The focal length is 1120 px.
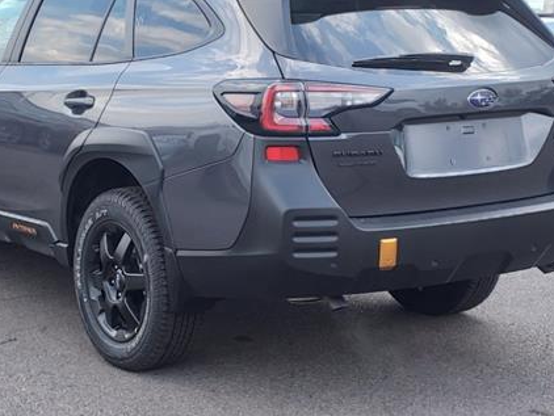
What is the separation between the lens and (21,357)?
5115mm

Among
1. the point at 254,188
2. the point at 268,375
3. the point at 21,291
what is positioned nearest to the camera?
the point at 254,188

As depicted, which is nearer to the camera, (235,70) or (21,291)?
(235,70)

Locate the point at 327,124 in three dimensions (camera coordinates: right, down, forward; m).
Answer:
(0.19, -0.31, 4.14)

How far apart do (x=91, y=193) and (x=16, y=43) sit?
996 mm

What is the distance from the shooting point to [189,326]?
4.73 m

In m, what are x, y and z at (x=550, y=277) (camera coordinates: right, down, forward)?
(1.54, 0.39, 6.42)

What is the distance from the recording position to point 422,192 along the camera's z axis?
4300 millimetres

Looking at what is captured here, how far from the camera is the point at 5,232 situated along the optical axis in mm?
5671

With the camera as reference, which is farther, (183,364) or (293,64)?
(183,364)

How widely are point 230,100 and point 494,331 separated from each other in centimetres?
203

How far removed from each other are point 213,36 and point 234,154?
2.03 feet

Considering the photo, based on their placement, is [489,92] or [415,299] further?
[415,299]

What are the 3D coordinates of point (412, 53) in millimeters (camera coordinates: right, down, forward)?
(538, -614, 4450)

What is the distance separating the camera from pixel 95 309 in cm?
506

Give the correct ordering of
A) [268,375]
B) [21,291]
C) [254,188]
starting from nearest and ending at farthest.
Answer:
[254,188]
[268,375]
[21,291]

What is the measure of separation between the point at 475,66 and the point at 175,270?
4.81 feet

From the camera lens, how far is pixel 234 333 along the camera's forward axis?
5453mm

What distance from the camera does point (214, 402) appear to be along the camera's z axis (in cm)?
461

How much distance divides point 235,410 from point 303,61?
1426 millimetres

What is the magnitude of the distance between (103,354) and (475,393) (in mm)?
1616

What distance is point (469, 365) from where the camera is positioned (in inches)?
199

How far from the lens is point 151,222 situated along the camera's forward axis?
4.61 metres
